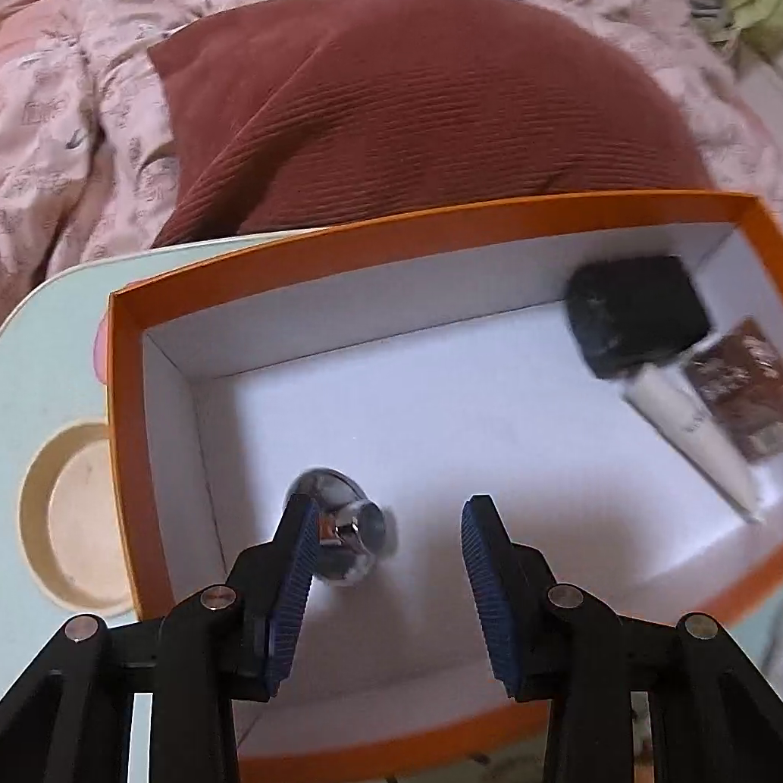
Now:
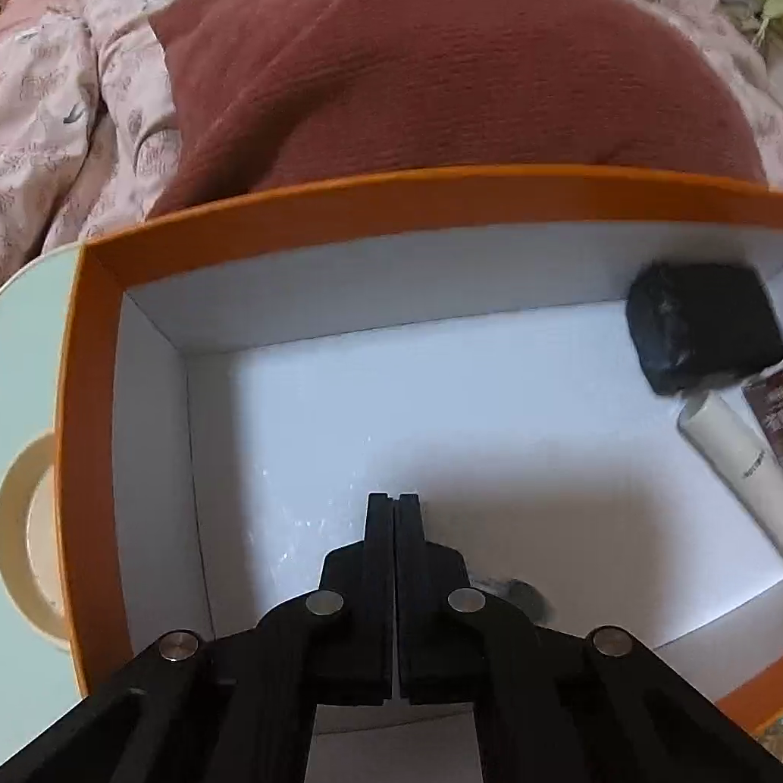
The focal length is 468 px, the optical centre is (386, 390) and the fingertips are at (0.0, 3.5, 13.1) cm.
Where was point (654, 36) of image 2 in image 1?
[604, 67]
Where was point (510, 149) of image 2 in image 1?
[471, 178]
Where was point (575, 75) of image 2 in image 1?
[528, 110]
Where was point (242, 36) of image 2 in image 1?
[236, 76]
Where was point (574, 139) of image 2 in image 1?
[526, 166]
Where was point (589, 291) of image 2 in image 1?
[532, 294]
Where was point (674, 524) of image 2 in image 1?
[630, 485]
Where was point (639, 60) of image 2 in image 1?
[587, 92]
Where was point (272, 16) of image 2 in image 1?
[263, 58]
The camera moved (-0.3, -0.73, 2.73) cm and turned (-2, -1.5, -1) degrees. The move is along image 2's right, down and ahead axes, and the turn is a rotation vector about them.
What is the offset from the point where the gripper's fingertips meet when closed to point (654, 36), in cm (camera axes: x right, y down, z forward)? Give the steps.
Match in image 1: (604, 67)
Lens distortion: too large to triangulate
Estimated depth ≈ 13.7 cm
Right of the camera ≈ 12.0 cm
Down from the camera ≈ -15.9 cm
From the fingertips = (right, down, depth) - fingertips = (12.0, -15.9, 13.7) - (0.0, 3.5, 13.1) = (12.0, -19.4, 0.6) cm
Would closing now pinch that exact spot? no
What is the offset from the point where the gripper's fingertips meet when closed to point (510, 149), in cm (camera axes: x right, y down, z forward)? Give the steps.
Match in image 1: (471, 178)
Lens distortion: too large to triangulate
Estimated depth ≈ 15.5 cm
Right of the camera ≈ 4.7 cm
Down from the camera ≈ -9.1 cm
From the fingertips = (right, down, depth) - fingertips = (4.7, -9.1, 15.5) - (0.0, 3.5, 13.1) = (4.7, -12.6, 2.4) cm
Would closing now pinch that exact spot? no
